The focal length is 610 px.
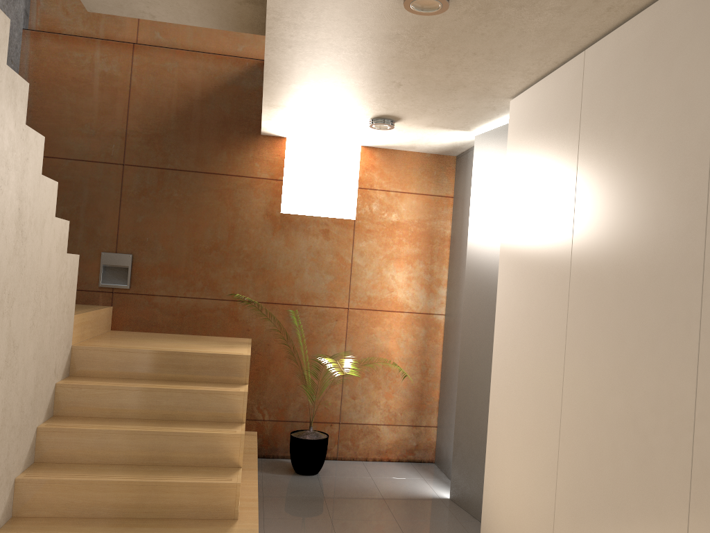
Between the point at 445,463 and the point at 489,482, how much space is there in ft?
4.78

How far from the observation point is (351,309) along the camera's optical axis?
16.2ft

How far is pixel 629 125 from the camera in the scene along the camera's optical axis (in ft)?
7.58

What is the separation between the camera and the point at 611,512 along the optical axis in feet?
7.33

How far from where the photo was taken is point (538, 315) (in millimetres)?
2926

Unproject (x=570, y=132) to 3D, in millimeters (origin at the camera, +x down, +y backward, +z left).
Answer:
(-601, -2753, -967)

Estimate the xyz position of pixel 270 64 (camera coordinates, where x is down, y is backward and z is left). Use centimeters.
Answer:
(-105, -321, 44)

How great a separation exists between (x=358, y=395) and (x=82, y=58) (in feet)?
11.0

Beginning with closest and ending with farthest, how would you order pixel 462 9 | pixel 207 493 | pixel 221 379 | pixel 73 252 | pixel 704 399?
pixel 704 399
pixel 462 9
pixel 207 493
pixel 221 379
pixel 73 252

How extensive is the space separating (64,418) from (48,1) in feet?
10.6

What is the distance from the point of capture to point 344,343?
492 cm

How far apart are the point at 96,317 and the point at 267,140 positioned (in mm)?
1834

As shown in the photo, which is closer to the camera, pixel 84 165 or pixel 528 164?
pixel 528 164

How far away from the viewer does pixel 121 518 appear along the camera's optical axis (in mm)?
2965

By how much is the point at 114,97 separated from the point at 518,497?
3930 millimetres

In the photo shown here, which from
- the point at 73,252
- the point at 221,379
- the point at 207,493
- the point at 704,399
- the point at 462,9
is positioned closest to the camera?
the point at 704,399

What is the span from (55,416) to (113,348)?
1.60 ft

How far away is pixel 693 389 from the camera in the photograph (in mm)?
1876

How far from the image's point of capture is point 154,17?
11.3 feet

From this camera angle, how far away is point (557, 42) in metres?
2.67

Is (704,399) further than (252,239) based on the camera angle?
No

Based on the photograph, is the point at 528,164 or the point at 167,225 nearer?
the point at 528,164

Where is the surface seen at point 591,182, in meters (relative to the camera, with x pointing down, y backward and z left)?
(-0.35, -2.55, -0.98)
